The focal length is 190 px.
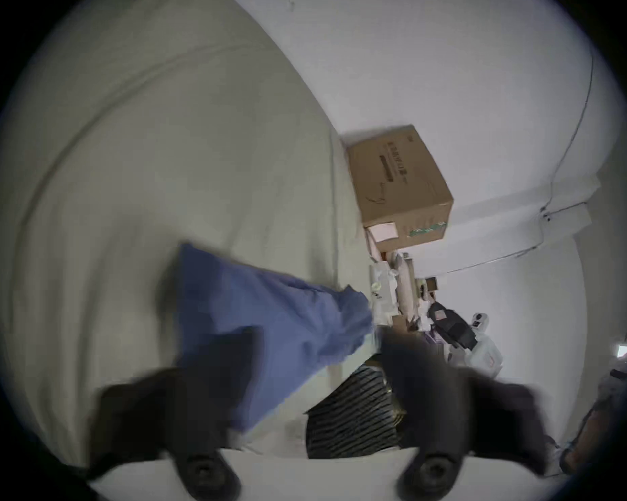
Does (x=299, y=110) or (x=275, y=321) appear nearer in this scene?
(x=275, y=321)

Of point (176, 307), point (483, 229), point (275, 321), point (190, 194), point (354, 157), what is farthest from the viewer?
point (483, 229)

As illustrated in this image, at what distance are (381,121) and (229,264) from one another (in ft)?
4.053

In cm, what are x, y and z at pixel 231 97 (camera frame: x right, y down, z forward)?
(-13.4, -24.5, 22.6)

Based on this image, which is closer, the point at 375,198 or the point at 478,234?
the point at 375,198

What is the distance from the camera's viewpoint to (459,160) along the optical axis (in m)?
1.186

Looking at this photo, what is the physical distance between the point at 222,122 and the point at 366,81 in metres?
0.955

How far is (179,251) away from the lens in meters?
0.139

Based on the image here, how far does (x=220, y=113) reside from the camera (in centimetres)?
20.4

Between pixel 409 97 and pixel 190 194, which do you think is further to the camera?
pixel 409 97

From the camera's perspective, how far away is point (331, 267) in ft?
1.417

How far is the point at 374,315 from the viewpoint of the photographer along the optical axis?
0.713 meters

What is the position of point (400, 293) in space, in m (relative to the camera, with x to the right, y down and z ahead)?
(0.640, 0.319, 1.300)

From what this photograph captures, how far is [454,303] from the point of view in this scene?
2.699m

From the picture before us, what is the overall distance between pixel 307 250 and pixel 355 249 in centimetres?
37.1

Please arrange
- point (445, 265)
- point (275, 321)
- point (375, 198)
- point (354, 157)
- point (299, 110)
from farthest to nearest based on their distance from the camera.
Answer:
point (445, 265)
point (354, 157)
point (375, 198)
point (299, 110)
point (275, 321)

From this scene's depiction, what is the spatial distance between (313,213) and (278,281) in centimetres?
21.7

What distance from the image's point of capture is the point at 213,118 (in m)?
0.191

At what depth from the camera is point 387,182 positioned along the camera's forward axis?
0.957 m

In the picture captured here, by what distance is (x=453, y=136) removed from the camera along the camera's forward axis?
0.974m

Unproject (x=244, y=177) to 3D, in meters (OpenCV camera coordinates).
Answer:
(-0.093, -0.097, 0.234)

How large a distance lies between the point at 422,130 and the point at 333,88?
0.670 meters

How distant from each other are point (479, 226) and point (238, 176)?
10.282ft
